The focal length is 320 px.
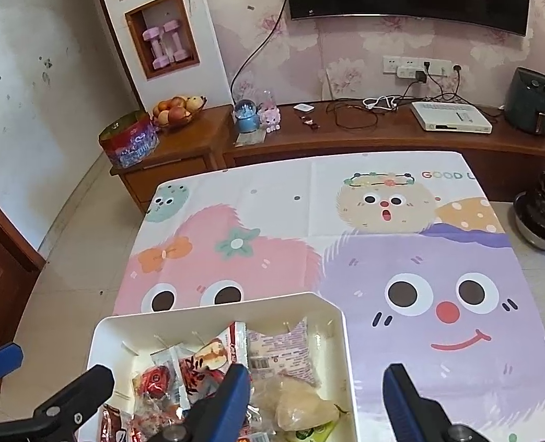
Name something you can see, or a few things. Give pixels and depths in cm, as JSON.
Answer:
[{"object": "white tray", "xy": [332, 377], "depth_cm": 33.0}]

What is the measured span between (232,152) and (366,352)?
1.139 meters

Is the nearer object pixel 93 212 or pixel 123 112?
pixel 93 212

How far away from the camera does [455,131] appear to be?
1.170 m

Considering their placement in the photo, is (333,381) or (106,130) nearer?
(333,381)

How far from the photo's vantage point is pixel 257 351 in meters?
0.326

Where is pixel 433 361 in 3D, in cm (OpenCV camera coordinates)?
(18.9, 16.0, 31.4)

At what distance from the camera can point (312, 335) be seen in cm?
36.7

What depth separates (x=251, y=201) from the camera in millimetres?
588

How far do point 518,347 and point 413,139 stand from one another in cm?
104.9

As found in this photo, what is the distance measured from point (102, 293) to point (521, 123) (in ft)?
7.280

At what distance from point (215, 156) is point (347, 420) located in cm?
111.9

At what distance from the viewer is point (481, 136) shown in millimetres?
1143

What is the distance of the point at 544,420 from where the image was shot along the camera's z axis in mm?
213

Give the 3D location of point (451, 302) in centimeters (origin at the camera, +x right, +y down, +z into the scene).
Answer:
(23.5, 10.1, 36.2)

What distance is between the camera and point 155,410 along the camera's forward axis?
0.298 m

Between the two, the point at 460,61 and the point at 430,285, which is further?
the point at 460,61

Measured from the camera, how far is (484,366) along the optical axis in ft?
0.950
